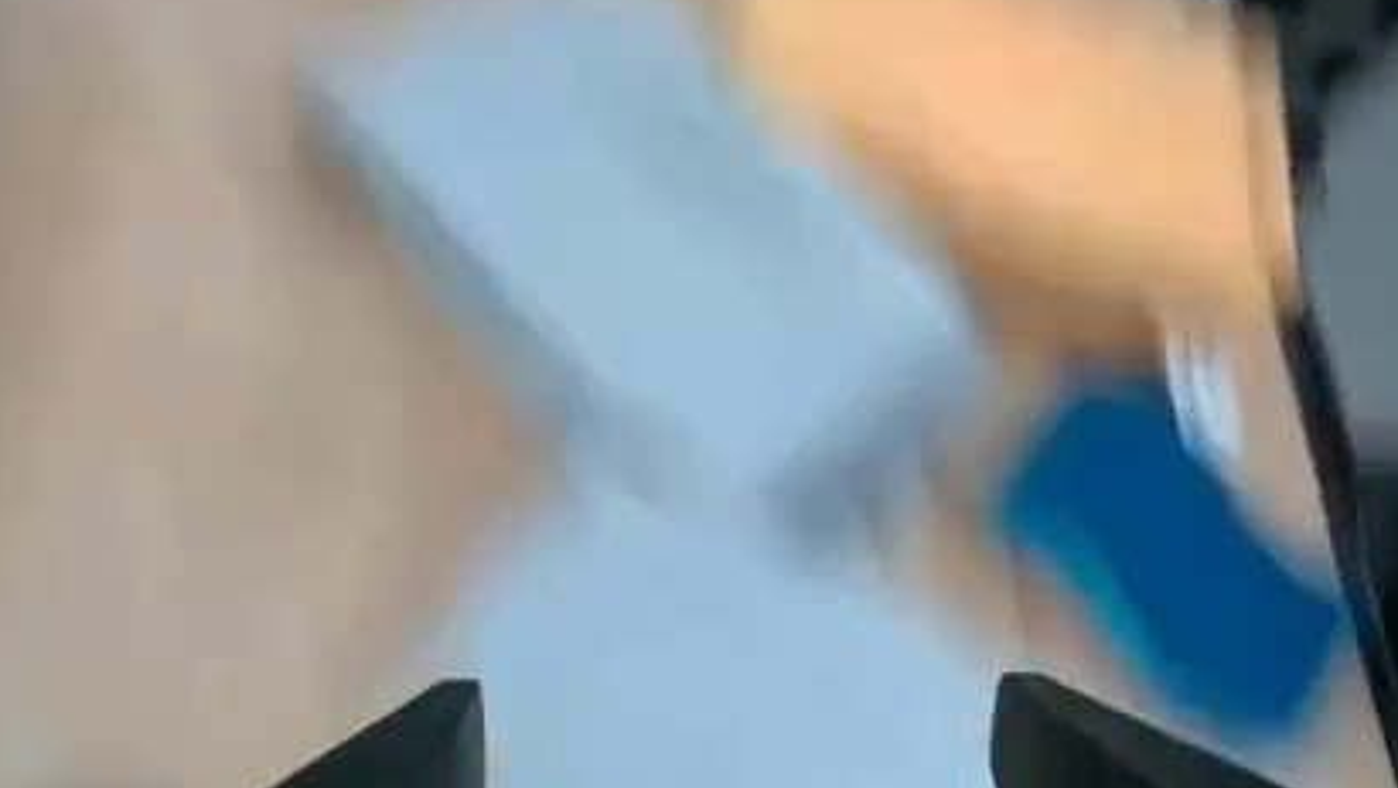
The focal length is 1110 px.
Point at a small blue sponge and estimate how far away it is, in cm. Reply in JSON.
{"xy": [1116, 506], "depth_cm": 32.6}
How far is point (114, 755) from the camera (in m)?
0.233
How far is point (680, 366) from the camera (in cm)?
29.0
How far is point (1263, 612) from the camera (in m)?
0.321
